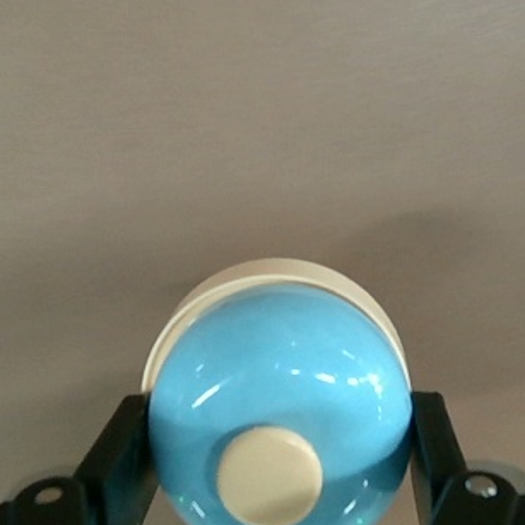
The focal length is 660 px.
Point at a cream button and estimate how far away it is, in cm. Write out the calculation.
Pixel: (271, 477)
Endpoints: (218, 477), (322, 477)
Size in pixels = 322 − 218 = 104 px
Physical size ≈ 1.9 cm
Depth = focal length × physical size / size in pixels = 660 × 1.9 / 104 = 12.1 cm
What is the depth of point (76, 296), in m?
0.22
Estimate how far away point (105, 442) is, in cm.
13.3
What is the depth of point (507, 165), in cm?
21.5
